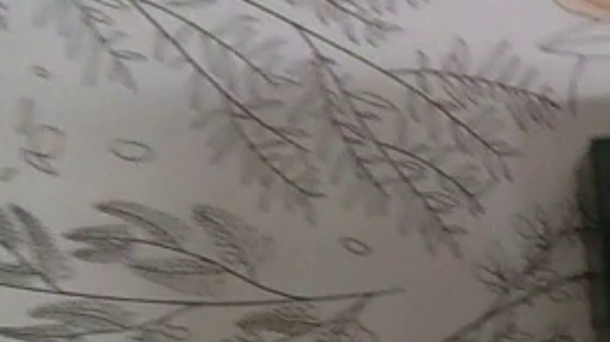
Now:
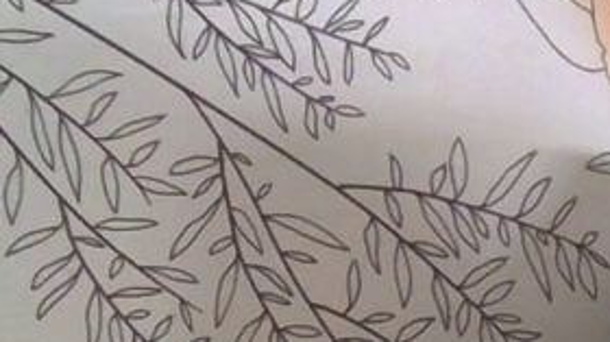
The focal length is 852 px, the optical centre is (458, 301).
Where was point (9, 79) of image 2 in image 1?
[191, 27]
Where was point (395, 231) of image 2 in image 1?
[425, 96]
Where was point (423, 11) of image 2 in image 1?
out of view
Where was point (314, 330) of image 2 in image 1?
[380, 158]
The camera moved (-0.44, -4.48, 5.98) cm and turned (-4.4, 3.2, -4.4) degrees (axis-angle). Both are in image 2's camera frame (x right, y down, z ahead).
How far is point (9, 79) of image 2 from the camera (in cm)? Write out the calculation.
Match in image 1: (191, 27)
Lens distortion: small
Without the rotation = (191, 27) rotated by (4.4, -3.2, 4.4) degrees = (155, -76)
Parallax in y = -76 − 79 = -155 px
Pixels from centre = -76 − 301 = -377 px
Depth = (focal length × move down − pixels from centre × move ahead) / parallax = (852 × (-4.48) − (-377) × 5.98) / (-155) = (-3816.96 − (-2254.46)) / (-155) = -1562.5 / (-155) = 10.1 cm
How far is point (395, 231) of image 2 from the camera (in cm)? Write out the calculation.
Match in image 1: (425, 96)
Lens distortion: small
Without the rotation = (425, 96) rotated by (4.4, -3.2, 4.4) degrees = (395, 21)
Parallax in y = 21 − 231 = -210 px
Pixels from centre = 21 − 301 = -280 px
Depth = (focal length × move down − pixels from centre × move ahead) / parallax = (852 × (-4.48) − (-280) × 5.98) / (-210) = (-3816.96 − (-1674.4)) / (-210) = -2142.56 / (-210) = 10.2 cm
